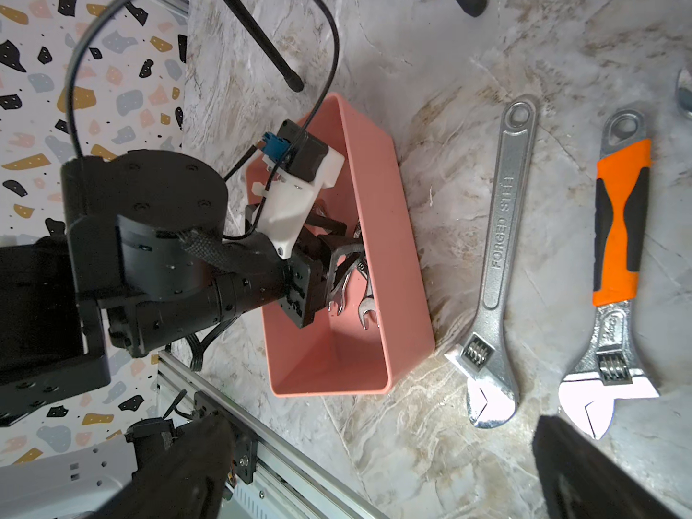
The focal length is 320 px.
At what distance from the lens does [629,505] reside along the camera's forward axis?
57 millimetres

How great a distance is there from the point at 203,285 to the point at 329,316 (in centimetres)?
20.0

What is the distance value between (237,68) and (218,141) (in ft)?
0.401

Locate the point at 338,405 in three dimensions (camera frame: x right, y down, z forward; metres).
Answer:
(-0.006, 0.159, 0.388)

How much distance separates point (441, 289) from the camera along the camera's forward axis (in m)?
0.294

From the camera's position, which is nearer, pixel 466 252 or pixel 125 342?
pixel 125 342

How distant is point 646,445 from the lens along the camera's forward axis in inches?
7.43

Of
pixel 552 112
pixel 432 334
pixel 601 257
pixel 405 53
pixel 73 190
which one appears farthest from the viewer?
pixel 405 53

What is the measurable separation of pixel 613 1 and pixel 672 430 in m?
0.267

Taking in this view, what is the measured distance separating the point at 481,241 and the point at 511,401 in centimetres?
12.0

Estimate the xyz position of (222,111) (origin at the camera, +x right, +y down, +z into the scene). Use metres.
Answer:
(-0.217, -0.249, 0.602)

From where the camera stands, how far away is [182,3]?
73.3 cm

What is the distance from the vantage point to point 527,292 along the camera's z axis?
0.785 ft

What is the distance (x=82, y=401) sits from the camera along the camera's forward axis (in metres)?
0.735

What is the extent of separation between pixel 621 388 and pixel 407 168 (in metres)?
0.238

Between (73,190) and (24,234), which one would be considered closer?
(73,190)

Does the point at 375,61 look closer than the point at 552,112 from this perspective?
No

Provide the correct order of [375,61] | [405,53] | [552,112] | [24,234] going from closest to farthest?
[552,112]
[405,53]
[375,61]
[24,234]

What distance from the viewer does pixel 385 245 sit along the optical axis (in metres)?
0.262

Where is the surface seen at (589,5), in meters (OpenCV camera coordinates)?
(0.175, -0.170, 0.206)

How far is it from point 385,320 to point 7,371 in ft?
0.674

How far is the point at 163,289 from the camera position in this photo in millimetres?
195

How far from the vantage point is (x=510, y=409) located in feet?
0.779
